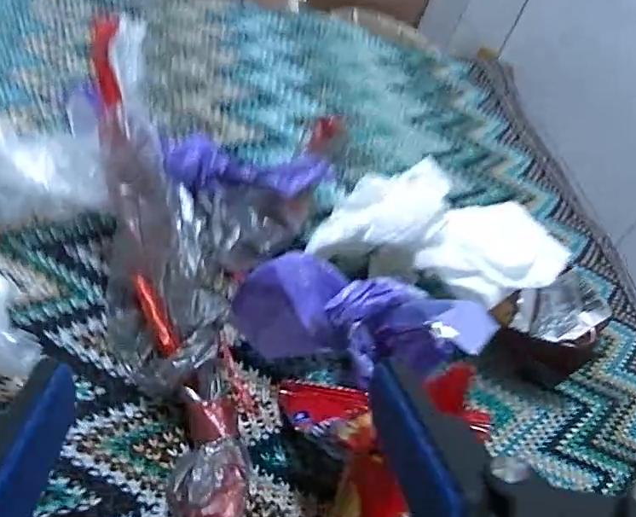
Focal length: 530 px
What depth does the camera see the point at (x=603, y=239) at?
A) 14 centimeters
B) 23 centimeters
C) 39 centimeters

C)

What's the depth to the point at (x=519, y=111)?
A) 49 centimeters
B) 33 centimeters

A)

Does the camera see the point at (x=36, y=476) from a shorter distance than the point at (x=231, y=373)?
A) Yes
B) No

A)

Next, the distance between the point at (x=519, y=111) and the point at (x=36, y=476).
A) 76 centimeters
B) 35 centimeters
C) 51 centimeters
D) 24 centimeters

C)

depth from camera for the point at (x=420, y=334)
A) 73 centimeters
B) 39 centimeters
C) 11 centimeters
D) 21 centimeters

D)

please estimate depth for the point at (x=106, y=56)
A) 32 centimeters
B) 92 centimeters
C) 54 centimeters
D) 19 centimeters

D)

